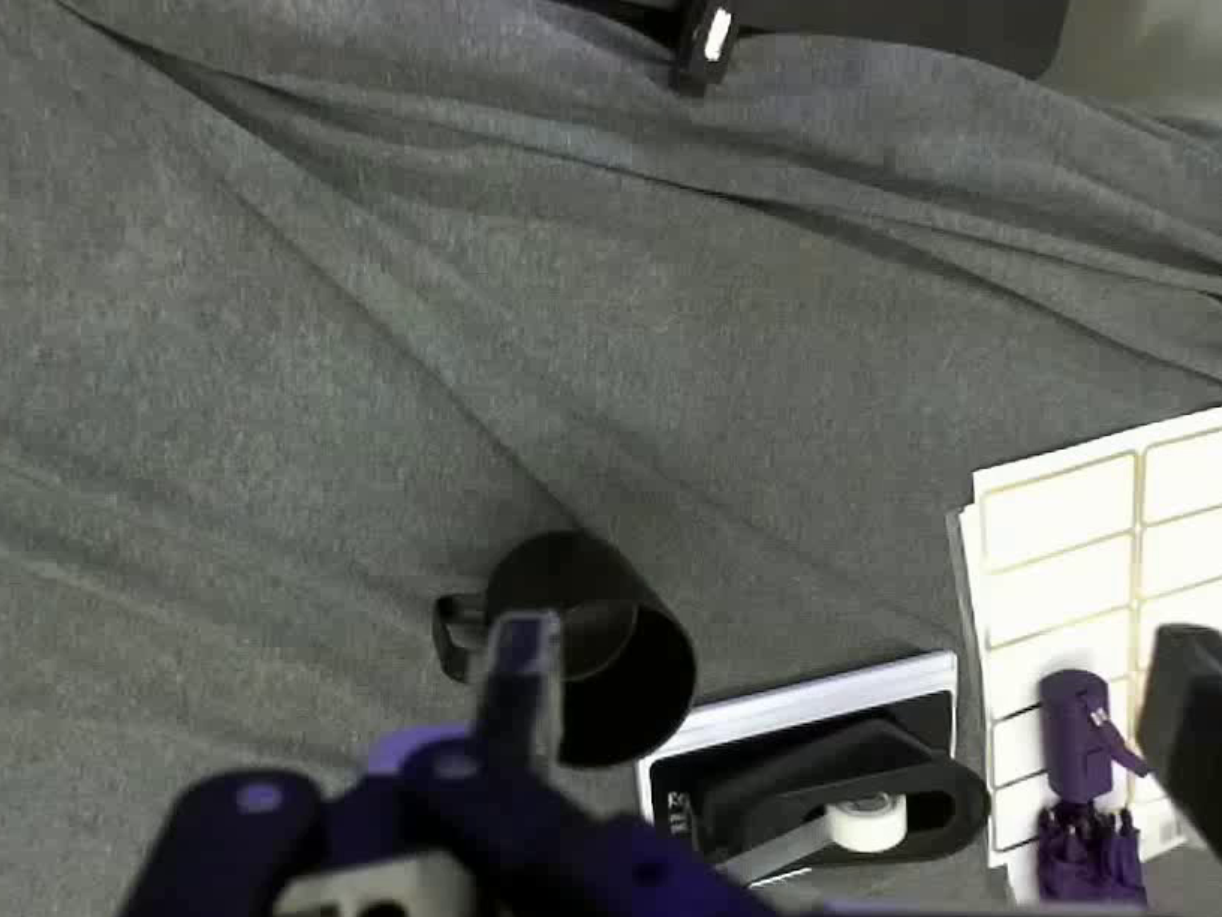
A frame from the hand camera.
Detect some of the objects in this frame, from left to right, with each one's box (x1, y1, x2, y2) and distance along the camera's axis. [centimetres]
1. black mug: [433, 532, 696, 767]; 51.5 cm
2. white tape roll: [825, 794, 908, 854]; 55.4 cm
3. purple plastic figurine: [1038, 670, 1149, 905]; 66.4 cm

